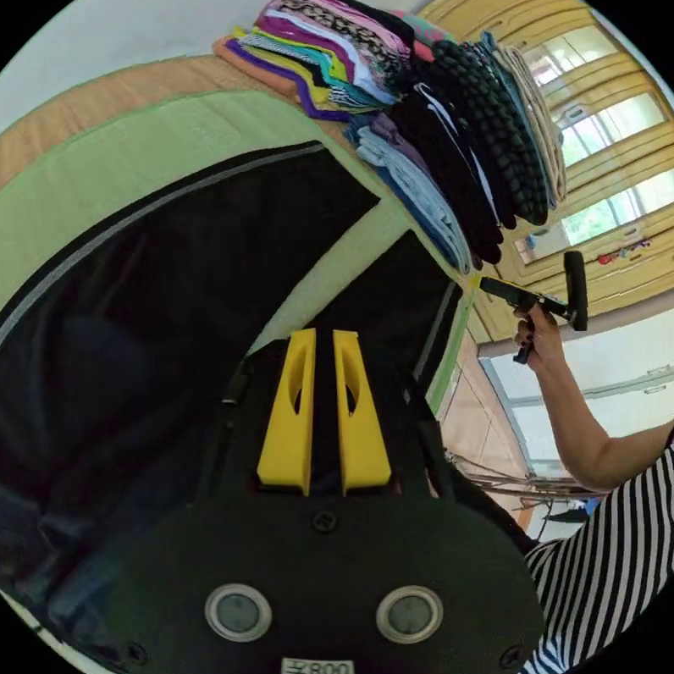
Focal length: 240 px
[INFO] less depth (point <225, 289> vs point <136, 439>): Point <136, 439>
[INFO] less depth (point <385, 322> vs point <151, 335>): Point <151, 335>
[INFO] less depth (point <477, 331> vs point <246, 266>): Point <246, 266>
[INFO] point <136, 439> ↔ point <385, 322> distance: 39 centimetres
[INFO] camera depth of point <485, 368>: 207 centimetres
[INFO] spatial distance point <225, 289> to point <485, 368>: 243 centimetres
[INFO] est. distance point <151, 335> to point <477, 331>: 234 centimetres
